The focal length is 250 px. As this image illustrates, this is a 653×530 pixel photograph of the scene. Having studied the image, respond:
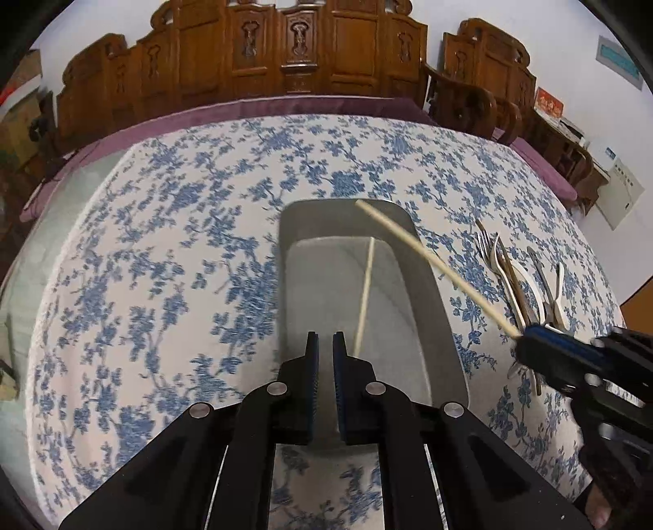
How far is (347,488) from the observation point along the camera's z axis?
141mm

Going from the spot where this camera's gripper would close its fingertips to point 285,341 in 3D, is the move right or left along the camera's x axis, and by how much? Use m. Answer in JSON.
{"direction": "left", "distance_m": 0.034}

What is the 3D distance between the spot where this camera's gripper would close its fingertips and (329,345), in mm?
77

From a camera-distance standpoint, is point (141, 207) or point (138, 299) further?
point (141, 207)

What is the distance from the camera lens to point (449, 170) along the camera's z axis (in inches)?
15.20

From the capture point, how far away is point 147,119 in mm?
821

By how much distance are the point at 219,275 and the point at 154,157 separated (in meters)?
0.361

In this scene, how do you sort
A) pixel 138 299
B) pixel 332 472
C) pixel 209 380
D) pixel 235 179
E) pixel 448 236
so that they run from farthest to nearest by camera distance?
pixel 235 179 → pixel 448 236 → pixel 138 299 → pixel 209 380 → pixel 332 472

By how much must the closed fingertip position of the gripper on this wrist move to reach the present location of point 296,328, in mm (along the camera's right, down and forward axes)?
(-25, 9, 81)

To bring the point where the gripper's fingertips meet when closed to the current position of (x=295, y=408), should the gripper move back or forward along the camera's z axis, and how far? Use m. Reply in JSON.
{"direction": "back", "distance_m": 0.057}

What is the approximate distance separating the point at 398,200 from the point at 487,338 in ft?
0.681

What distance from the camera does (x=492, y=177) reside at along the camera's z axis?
0.400m

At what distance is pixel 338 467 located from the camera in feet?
0.494

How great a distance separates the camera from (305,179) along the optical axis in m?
0.331

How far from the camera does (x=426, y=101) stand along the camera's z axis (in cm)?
86.8

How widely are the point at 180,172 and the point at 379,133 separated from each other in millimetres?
385

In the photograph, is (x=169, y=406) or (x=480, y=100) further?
(x=480, y=100)

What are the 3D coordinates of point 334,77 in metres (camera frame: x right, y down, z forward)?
(0.039, -0.891, 0.855)

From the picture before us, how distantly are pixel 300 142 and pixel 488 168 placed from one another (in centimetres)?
39.5

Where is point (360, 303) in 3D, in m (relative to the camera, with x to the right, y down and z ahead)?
(0.032, 0.024, 0.228)

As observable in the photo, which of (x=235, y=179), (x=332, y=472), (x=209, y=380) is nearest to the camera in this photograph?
(x=332, y=472)

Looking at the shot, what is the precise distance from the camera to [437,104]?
2.580 feet

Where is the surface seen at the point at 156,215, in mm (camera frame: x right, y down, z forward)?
(-235, -85, 283)

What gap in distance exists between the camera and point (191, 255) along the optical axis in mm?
249

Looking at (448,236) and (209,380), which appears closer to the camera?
(209,380)

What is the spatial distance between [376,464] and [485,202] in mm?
402
